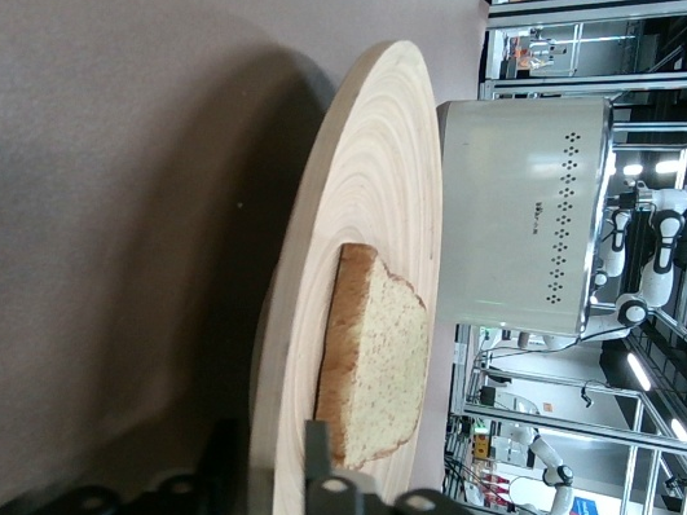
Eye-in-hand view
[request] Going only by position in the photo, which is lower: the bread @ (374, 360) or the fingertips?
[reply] In the photo, the fingertips appear lower than the bread @ (374, 360).
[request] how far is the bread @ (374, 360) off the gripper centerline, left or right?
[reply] Should be 45 millimeters right.
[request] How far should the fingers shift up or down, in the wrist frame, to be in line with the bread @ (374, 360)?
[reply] Moving 15 millimeters up aligns it.
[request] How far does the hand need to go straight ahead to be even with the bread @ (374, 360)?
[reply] Approx. 85 millimeters.
